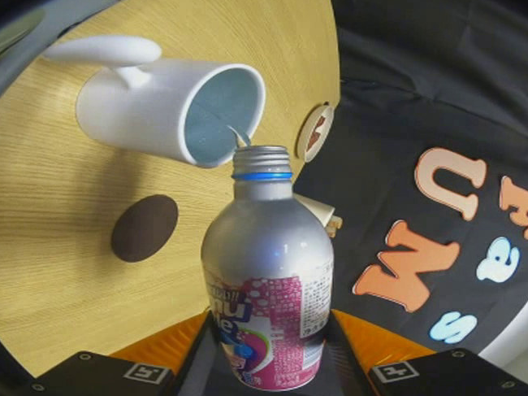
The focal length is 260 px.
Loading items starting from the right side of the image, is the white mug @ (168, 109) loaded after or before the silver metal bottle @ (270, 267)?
after
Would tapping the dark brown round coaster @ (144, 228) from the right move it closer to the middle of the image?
no
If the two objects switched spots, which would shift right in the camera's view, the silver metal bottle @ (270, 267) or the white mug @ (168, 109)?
the white mug
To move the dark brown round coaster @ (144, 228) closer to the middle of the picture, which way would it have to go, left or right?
right
